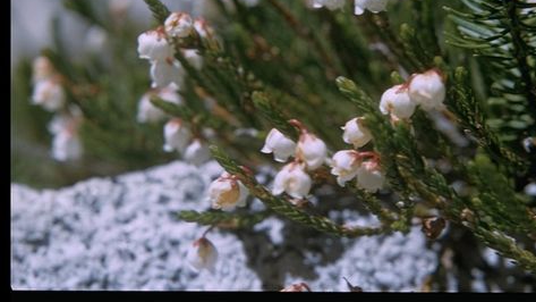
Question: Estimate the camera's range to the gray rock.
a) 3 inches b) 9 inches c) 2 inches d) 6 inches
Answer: b

